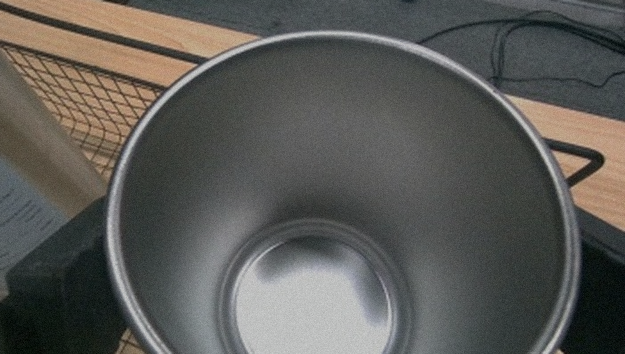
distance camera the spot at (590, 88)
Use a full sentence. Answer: The camera is separated from the spot at (590, 88) by 125.0 centimeters.
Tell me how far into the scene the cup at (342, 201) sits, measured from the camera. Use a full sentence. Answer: In camera coordinates, the cup at (342, 201) has a depth of 10.7 centimeters.
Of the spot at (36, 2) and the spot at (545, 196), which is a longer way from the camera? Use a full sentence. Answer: Between the spot at (36, 2) and the spot at (545, 196), the object deeper in the scene is the spot at (36, 2).
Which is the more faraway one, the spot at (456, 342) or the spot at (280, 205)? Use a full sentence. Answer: For the spot at (456, 342) versus the spot at (280, 205), the deeper object is the spot at (280, 205).
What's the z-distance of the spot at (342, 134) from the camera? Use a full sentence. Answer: The camera is separated from the spot at (342, 134) by 9.5 centimeters.
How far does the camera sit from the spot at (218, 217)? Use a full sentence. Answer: From the viewpoint of this photo, the spot at (218, 217) is 9.5 centimeters away.
